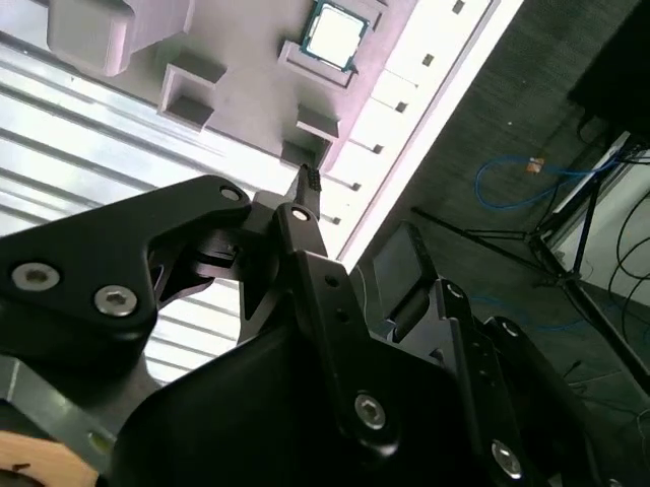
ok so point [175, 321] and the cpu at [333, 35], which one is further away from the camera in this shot point [175, 321]
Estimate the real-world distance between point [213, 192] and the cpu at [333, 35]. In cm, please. 21.8 cm
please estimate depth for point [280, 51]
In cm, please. 29.7 cm
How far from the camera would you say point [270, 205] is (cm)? 12.6 cm
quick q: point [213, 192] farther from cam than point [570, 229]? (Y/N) N
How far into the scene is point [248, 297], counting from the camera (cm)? 11.7 cm
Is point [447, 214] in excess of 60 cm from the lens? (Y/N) Y
